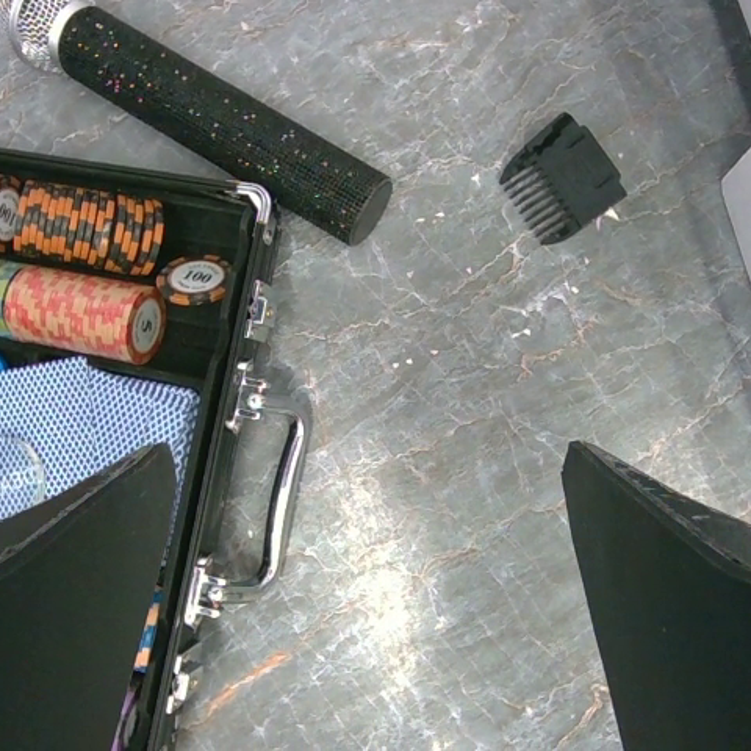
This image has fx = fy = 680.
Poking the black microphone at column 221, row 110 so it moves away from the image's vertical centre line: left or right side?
right
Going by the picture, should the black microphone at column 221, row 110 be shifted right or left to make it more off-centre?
left
